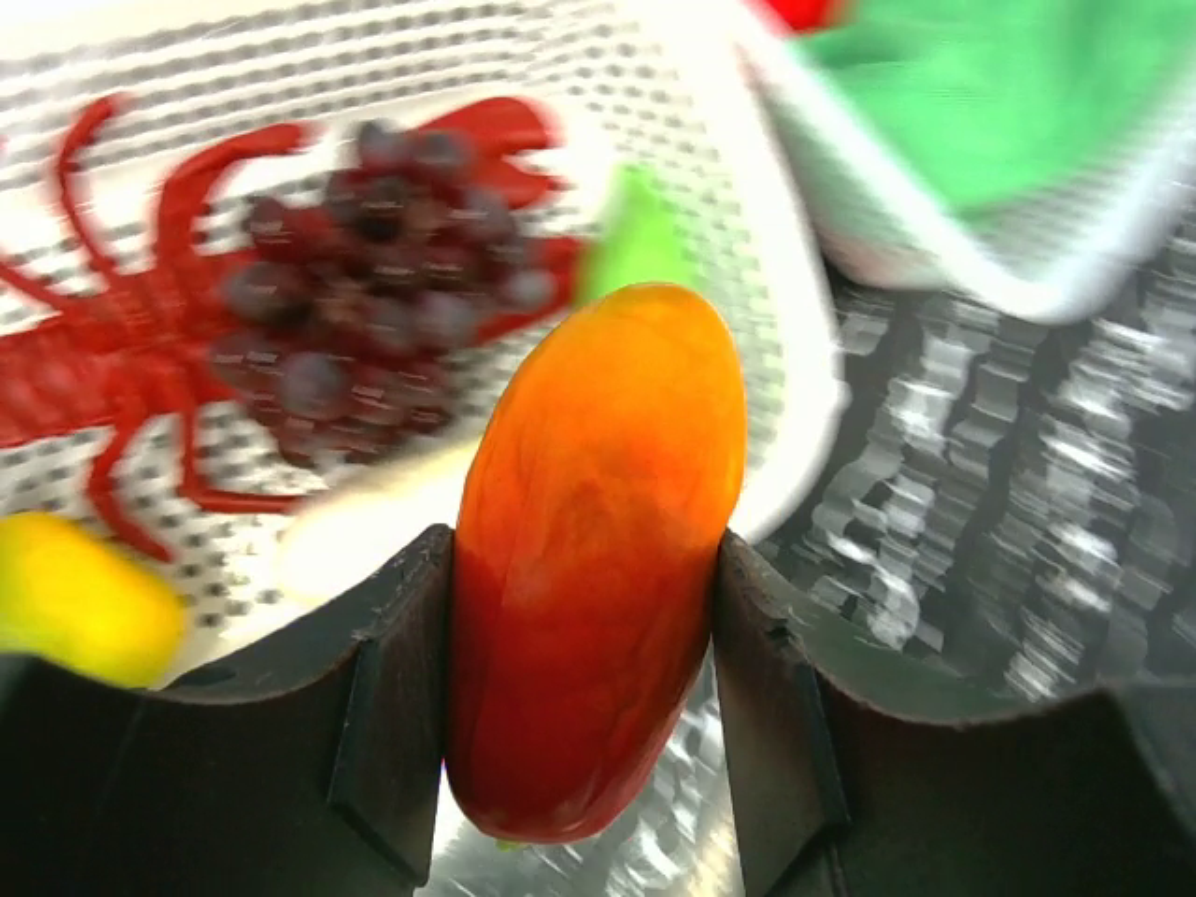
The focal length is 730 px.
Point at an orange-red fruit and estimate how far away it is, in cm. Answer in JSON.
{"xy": [598, 486], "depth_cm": 11.9}
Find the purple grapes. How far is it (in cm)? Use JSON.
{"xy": [357, 281], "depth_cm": 23.7}
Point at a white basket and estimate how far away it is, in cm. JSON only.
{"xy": [227, 77], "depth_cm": 26.6}
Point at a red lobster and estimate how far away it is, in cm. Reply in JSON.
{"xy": [113, 357], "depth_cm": 24.9}
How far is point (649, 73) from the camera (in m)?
0.291
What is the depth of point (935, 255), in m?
0.290
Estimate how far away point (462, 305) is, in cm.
24.8
